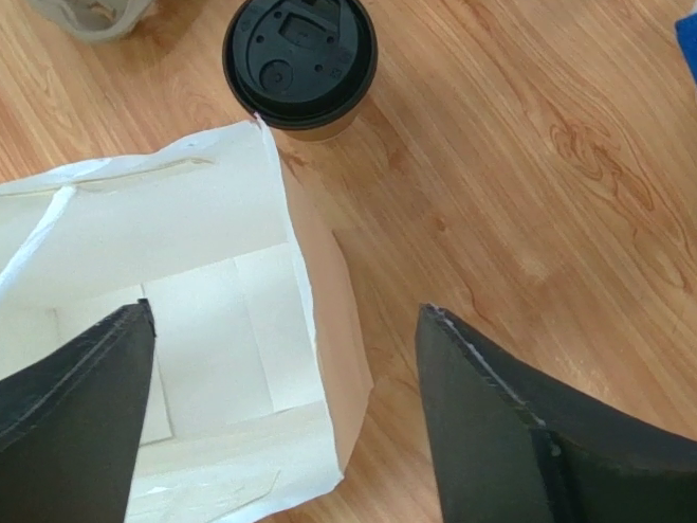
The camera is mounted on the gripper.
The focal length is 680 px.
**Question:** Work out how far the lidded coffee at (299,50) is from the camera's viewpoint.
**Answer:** 37.5 centimetres.

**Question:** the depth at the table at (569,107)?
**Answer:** 46.7 centimetres.

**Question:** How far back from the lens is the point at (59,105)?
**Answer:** 49.1 centimetres.

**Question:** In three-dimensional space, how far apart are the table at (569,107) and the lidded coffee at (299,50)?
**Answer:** 19.7 centimetres.

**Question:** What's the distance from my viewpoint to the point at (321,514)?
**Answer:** 45.5 centimetres.

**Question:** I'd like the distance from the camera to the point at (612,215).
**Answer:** 46.0 centimetres.

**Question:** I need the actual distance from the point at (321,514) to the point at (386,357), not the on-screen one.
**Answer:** 11.2 centimetres.

